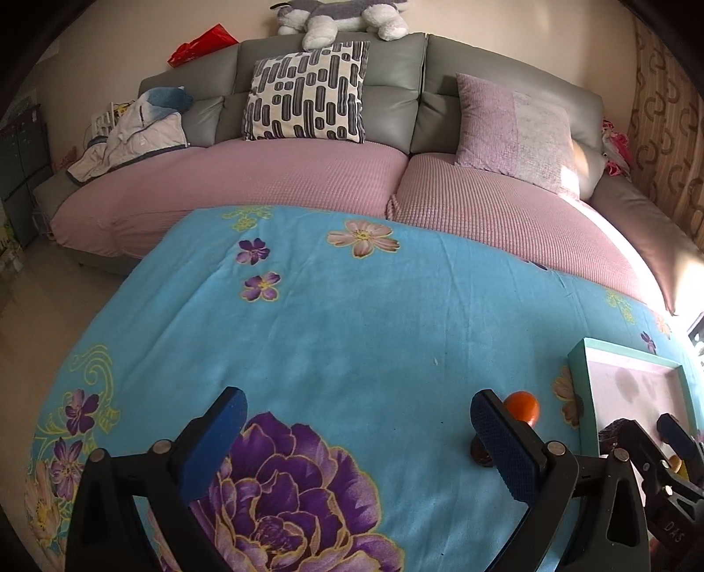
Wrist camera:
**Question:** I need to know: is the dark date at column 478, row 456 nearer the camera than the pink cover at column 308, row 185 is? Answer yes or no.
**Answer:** Yes

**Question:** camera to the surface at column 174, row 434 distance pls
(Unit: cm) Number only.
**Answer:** 15.5

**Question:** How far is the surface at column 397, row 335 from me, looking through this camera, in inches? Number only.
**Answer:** 9.4

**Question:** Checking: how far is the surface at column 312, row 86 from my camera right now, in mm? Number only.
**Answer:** 579

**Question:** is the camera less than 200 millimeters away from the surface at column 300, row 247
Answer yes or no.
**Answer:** No

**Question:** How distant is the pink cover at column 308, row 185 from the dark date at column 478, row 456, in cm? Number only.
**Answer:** 47.9

